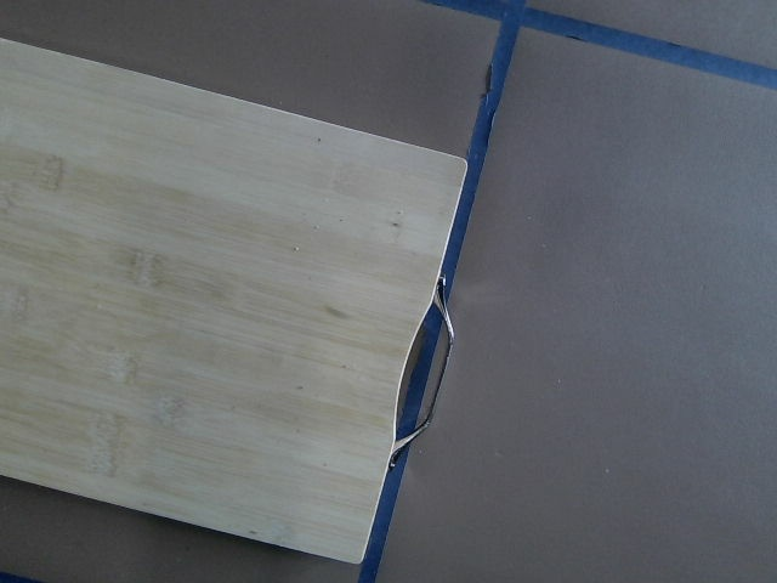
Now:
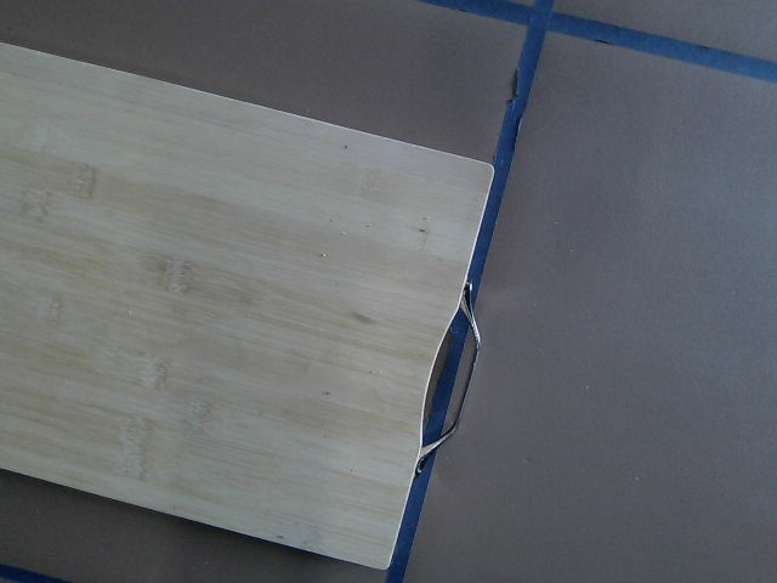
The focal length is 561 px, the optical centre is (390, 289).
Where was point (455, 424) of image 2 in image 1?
[429, 418]
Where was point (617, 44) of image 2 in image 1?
[589, 40]
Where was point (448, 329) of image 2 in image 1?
[422, 324]
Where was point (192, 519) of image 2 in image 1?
[163, 515]
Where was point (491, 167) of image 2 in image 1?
[464, 161]
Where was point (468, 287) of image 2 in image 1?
[441, 281]
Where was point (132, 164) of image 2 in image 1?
[101, 155]
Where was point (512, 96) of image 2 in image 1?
[486, 91]
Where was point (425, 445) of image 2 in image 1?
[398, 439]
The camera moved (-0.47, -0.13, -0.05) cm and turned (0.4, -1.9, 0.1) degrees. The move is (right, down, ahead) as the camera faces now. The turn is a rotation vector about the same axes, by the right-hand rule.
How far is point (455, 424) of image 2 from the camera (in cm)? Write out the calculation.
Match in image 1: (429, 418)
Lens distortion: small
Without the rotation = (429, 418) rotated by (-0.4, 1.9, -0.1) degrees = (448, 422)
Shift in x = 448 - 455 = -7 px, too small to triangulate
Depth by eye ≈ 33.4 cm
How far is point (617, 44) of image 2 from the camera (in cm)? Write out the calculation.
Match in image 1: (589, 40)
Lens distortion: small
Without the rotation = (589, 40) rotated by (-0.4, 1.9, -0.1) degrees = (609, 41)
Shift in x = 609 - 617 = -8 px, too small to triangulate
Depth by eye ≈ 31.1 cm
